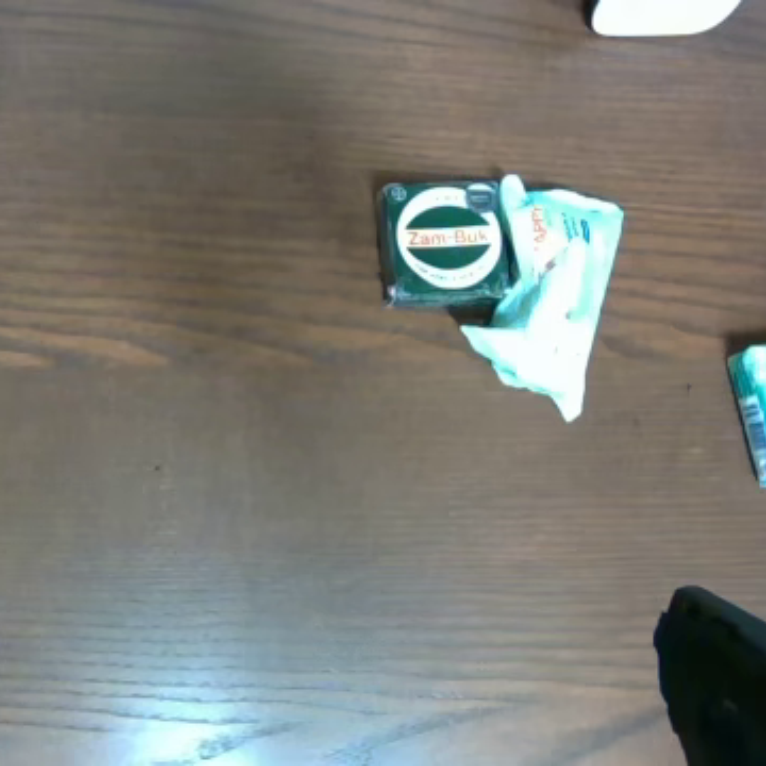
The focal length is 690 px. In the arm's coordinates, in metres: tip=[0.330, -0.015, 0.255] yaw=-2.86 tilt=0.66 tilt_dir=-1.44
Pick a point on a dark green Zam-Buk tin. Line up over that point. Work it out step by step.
Dark green Zam-Buk tin: pixel (443, 243)
Spot straight below the gripper: (258, 548)
Gap right in the picture: about 0.092 m
Gap up in the picture: about 0.157 m
Picture right, in the arm's axes = (cos(yaw), sin(yaw)) = (cos(-2.86), sin(-2.86)) = (-0.961, -0.278)
Picture up, in the arm's axes = (-sin(yaw), cos(yaw)) = (0.278, -0.961)
Move = gap right * picture right + gap up * picture up = 0.092 * (-0.961, -0.278) + 0.157 * (0.278, -0.961) = (-0.045, -0.176) m
Goal = tip + move = (0.330, -0.015) + (-0.045, -0.176) = (0.285, -0.191) m
Length of the move = sqrt((-0.045)^2 + (-0.176)^2) = 0.182 m
Already lined up (within 0.02 m)? 0.182 >= 0.02, so no
